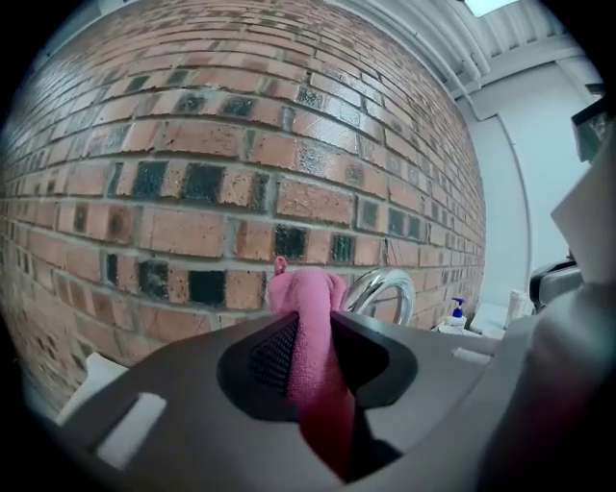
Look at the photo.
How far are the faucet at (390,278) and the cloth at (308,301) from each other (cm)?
8.8

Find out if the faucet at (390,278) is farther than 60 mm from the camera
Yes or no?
Yes.

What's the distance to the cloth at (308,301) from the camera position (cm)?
9.9

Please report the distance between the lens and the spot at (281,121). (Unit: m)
0.169

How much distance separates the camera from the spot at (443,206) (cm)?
34.3

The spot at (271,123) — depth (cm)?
16.5

